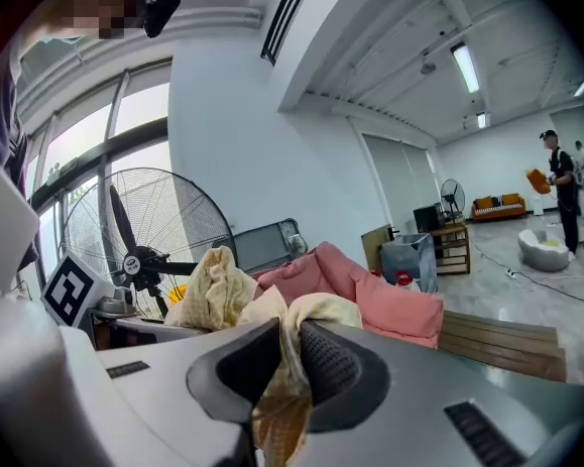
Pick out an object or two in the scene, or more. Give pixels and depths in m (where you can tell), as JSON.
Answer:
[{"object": "distant person", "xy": [562, 190]}, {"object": "seat", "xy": [398, 311], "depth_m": 0.513}, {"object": "cloth", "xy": [217, 284]}, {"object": "fan", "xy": [150, 254], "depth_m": 0.460}]

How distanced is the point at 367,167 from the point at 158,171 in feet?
7.72

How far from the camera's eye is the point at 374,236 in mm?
1865

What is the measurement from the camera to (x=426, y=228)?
2132 millimetres

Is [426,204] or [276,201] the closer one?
[276,201]

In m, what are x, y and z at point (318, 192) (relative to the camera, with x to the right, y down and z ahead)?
(0.283, -0.448, 1.610)

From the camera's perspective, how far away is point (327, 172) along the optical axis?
1.69 metres

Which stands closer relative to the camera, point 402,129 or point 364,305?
point 364,305

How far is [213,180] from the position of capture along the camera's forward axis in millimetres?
1224

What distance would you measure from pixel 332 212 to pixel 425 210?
1912 mm

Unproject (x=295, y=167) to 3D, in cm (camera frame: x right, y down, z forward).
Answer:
(3.2, -69.0, 153.7)

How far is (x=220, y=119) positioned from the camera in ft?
4.19

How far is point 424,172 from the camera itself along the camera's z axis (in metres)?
3.16

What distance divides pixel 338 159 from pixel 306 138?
0.48 metres

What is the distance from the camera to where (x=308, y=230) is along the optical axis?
4.947 feet

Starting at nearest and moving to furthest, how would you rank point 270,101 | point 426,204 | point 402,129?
point 270,101 → point 402,129 → point 426,204

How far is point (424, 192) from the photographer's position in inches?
117.38

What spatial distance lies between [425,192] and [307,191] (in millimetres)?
3487
